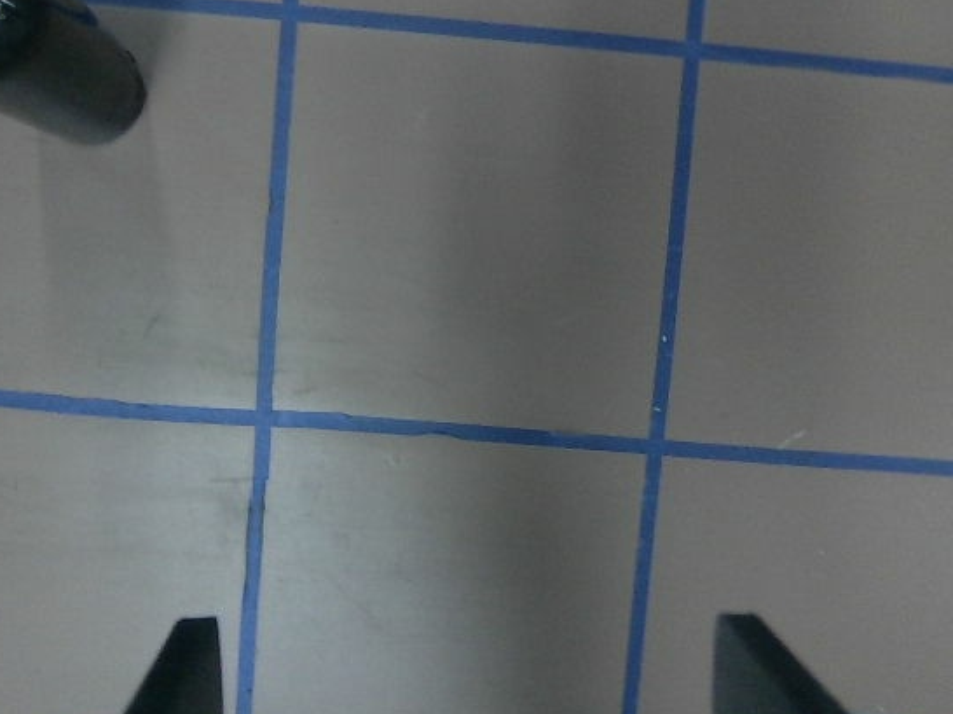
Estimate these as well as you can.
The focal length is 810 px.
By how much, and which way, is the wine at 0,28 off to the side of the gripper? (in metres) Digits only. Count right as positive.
-0.168

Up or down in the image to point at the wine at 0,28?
up

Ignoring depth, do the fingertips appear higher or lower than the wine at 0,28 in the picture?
lower

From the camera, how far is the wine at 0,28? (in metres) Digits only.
0.315

